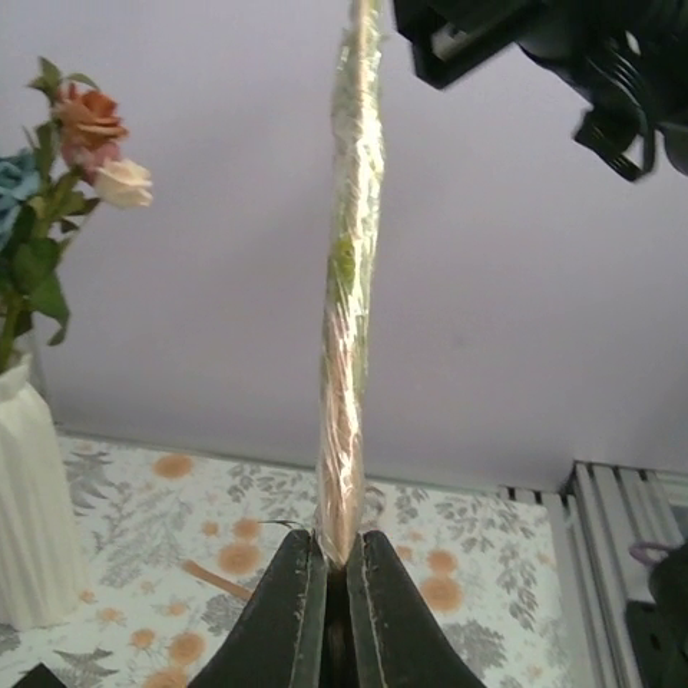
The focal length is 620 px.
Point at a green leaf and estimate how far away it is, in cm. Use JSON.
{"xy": [35, 264], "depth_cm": 44.3}
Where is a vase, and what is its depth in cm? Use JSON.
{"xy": [9, 472], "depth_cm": 46.4}
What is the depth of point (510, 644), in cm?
52.4
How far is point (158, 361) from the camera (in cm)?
80.5
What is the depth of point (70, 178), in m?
0.469
